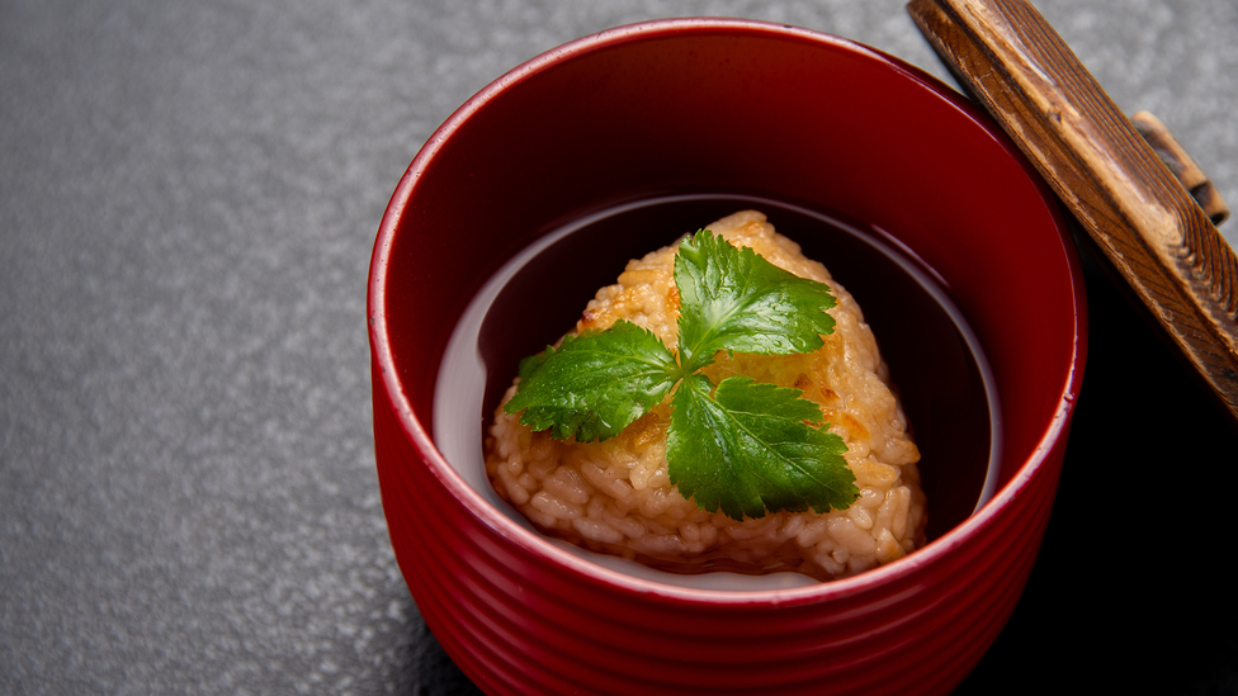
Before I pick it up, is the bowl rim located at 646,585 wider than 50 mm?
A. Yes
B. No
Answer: A
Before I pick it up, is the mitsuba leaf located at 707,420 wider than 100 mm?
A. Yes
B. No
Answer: B
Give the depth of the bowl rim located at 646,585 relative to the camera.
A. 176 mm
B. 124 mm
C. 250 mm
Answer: C
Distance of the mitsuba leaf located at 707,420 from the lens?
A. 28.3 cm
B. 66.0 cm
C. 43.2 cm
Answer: A
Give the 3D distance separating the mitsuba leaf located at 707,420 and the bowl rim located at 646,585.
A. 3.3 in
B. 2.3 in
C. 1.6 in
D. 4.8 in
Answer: C
